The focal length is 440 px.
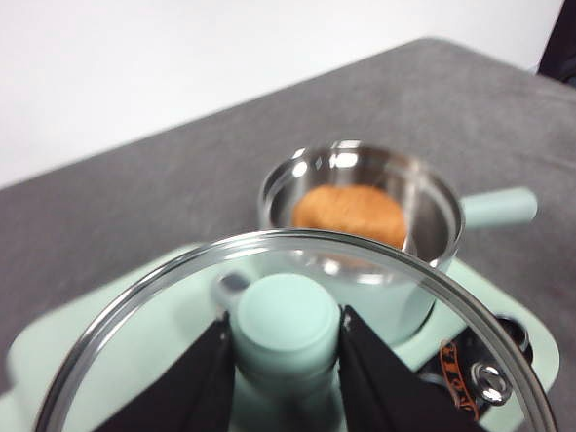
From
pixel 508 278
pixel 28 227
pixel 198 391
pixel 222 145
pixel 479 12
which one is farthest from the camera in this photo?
pixel 479 12

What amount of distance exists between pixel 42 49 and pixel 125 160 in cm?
16.5

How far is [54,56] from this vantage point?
1.749 ft

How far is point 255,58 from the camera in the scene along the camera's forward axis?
0.72m

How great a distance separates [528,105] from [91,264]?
0.71m

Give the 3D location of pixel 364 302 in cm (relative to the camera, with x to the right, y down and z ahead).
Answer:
(4.6, 5.3, 26.9)

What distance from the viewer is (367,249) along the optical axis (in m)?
0.19

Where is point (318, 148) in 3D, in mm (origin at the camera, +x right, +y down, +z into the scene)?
(27, -59, 390)

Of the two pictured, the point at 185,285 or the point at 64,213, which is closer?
the point at 185,285

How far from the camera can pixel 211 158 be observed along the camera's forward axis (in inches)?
24.57

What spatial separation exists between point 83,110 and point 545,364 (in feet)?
1.93

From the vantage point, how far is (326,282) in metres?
0.20

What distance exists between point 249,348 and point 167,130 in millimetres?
621

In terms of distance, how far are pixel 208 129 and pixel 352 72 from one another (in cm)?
31.6

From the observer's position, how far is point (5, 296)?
1.478 feet

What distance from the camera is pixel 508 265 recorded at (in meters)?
0.49

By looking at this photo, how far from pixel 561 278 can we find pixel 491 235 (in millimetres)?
83

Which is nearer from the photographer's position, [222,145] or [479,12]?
[222,145]

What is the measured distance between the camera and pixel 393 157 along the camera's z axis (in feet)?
1.29

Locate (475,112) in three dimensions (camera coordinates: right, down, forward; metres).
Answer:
(0.307, -0.170, 0.732)

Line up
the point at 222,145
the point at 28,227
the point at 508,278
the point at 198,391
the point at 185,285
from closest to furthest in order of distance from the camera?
the point at 198,391
the point at 185,285
the point at 508,278
the point at 28,227
the point at 222,145

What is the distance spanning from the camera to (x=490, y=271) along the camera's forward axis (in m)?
0.48

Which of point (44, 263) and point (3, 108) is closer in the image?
point (44, 263)
